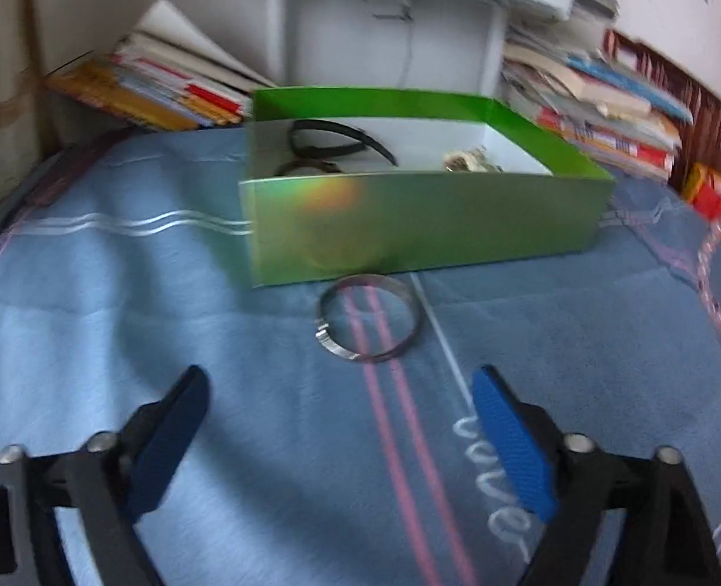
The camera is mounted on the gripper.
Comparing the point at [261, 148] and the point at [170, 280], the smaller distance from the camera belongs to the point at [170, 280].
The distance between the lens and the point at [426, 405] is 17 cm.
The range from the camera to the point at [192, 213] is 26 cm.
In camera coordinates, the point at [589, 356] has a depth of 20 cm.
